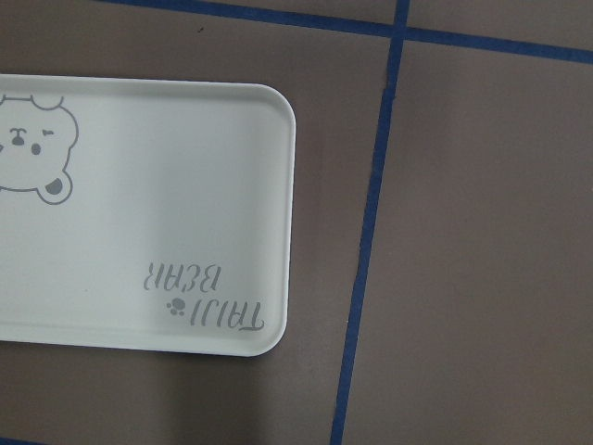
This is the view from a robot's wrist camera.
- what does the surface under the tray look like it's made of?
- It looks like brownish tiles, possibly ceramic, with blue lines between them.
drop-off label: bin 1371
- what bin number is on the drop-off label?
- The drop-off label says bin 1371.
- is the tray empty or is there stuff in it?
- The tray is empty, with only printed artwork on its surface.
- From where this photo was taken, how far away is the spot at pixel x=521, y=361? Tell me briefly.
- About 36.3 centimetres.
- Tell me how far it is between the spot at pixel x=6, y=293 and the tray near x=139, y=223. Tell me briefly.
- Looks like 13.4 centimetres.
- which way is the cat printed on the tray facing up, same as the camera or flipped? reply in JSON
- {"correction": "the printed animal is a bear, not a cat", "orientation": "upside down in this view"}
- Is the separation between the tray near x=139, y=223 and the camera under 70 centimetres?
- yes
- I'd like the distance from the camera to the spot at pixel x=6, y=293. Tell me briefly.
- Estimated at 37.0 centimetres.
